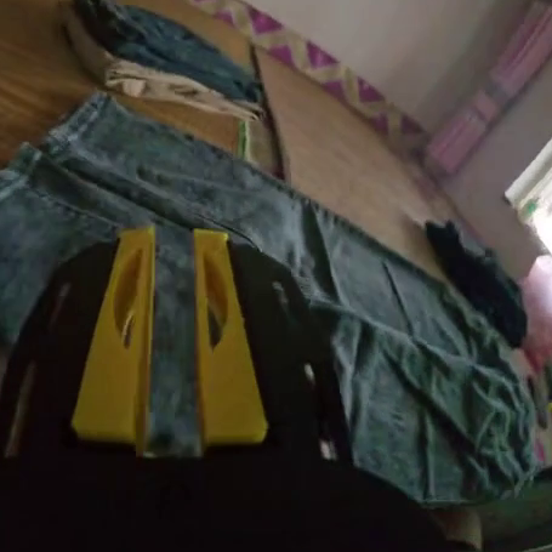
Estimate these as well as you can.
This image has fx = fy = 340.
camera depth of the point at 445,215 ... 170.6 centimetres.
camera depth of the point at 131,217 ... 30.9 centimetres.
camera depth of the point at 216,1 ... 160.1 centimetres.
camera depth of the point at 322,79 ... 204.1 centimetres.
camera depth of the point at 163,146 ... 43.3 centimetres.
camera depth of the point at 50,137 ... 28.5 centimetres.
